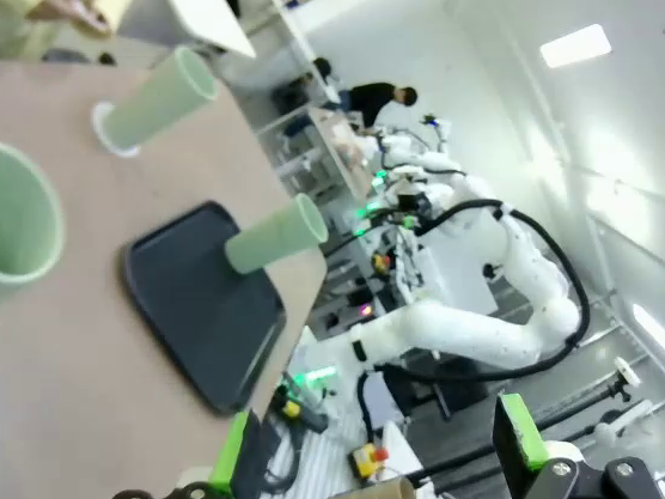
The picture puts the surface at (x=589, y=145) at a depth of 3.04 m.
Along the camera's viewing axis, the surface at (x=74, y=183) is 0.46 m out.
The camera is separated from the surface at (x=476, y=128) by 4.55 m.
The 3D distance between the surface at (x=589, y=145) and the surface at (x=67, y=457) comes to 3.71 m.
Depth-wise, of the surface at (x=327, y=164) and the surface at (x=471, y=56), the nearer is the surface at (x=327, y=164).
